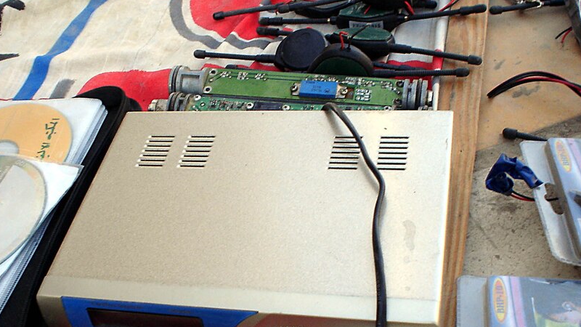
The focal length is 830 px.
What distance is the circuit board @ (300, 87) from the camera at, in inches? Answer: Roughly 26.3 in.
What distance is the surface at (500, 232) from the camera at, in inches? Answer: Roughly 23.2 in.
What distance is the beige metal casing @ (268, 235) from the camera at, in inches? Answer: Roughly 20.7 in.
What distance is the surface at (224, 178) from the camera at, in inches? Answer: Roughly 22.2 in.
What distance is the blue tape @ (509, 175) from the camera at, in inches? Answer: Roughly 22.3 in.
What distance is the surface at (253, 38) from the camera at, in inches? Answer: Roughly 31.4 in.
